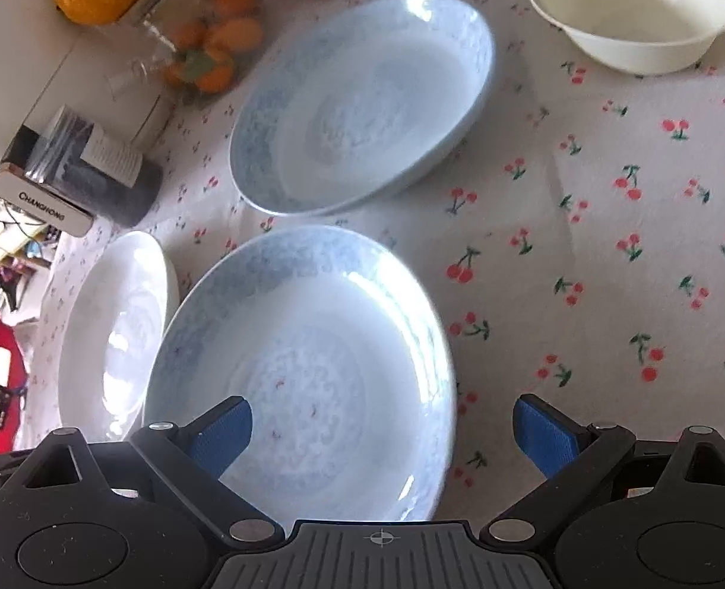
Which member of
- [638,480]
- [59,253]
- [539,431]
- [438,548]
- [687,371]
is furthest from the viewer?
[59,253]

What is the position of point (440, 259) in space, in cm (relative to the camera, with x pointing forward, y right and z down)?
(19.4, 3.4, -1.5)

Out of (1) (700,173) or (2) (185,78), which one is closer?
(1) (700,173)

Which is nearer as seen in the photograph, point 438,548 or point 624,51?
point 438,548

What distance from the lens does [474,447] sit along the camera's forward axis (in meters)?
0.157

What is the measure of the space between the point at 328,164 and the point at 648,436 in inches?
8.32

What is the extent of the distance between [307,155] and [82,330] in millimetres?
239

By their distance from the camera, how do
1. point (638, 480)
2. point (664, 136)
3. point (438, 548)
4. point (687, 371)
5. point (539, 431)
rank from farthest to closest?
point (664, 136) → point (687, 371) → point (539, 431) → point (638, 480) → point (438, 548)

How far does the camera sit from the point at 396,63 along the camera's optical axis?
250mm

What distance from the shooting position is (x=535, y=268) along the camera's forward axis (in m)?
0.170

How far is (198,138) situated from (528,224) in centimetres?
29.0

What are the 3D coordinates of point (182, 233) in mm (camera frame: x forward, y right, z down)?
(306, -133, -45)

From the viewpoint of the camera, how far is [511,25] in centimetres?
22.2

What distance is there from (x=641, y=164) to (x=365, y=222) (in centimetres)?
13.7

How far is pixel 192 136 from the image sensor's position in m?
0.356

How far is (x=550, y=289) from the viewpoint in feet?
0.538

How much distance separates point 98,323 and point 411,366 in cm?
28.5

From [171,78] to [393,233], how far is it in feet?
0.953

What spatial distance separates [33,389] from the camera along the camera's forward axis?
0.395 m

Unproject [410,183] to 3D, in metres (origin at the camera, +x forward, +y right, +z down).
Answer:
(0.195, 0.022, -0.050)

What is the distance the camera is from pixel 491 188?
19.3cm

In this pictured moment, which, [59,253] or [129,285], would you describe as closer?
[129,285]

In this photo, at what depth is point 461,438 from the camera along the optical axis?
161 millimetres
